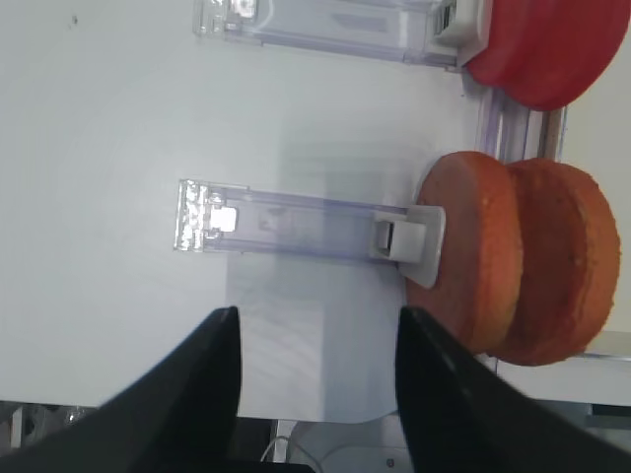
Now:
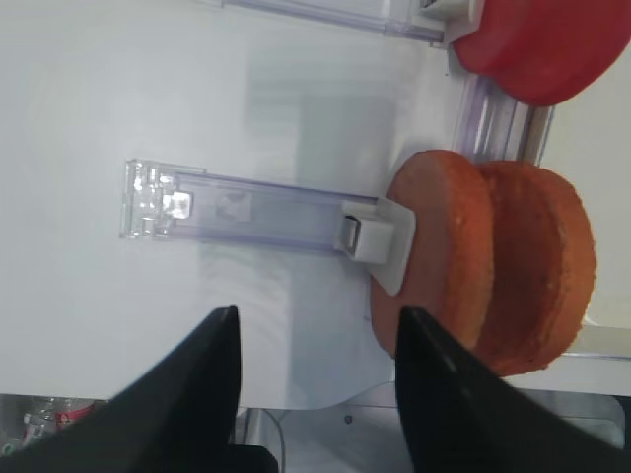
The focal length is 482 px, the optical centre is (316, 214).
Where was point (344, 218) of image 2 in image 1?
[377, 225]
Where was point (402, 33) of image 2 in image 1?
[420, 60]
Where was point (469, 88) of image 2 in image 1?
[485, 106]
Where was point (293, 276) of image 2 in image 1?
[331, 285]
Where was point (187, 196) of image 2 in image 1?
[233, 211]
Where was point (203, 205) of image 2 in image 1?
[247, 219]
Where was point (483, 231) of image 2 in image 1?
[509, 210]
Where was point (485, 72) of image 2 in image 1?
[496, 83]
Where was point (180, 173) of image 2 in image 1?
[227, 190]
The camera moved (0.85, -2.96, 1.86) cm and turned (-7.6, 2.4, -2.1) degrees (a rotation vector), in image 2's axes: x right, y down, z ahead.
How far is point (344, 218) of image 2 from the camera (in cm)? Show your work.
In image 1: (377, 225)
Lens distortion: small
Corrected for the turn = (377, 225) rotated by (7.6, -2.4, 2.1) degrees = (358, 163)
Disparity in y = 163 - 218 = -55 px
Pixels from centre = 163 - 214 = -51 px
Depth = (focal length × move down - pixels from centre × move ahead) / disparity = (482 × (-2.96) - (-51) × 1.86) / (-55) = (-1426.72 - (-94.86)) / (-55) = -1331.86 / (-55) = 24.2 cm
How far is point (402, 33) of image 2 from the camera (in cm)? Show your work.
In image 1: (420, 60)
Lens distortion: small
Corrected for the turn = (420, 60) rotated by (7.6, -2.4, 2.1) degrees = (411, -8)
Disparity in y = -8 - 33 = -41 px
Pixels from centre = -8 - 214 = -222 px
Depth = (focal length × move down - pixels from centre × move ahead) / disparity = (482 × (-2.96) - (-222) × 1.86) / (-41) = (-1426.72 - (-412.92)) / (-41) = -1013.8 / (-41) = 24.7 cm
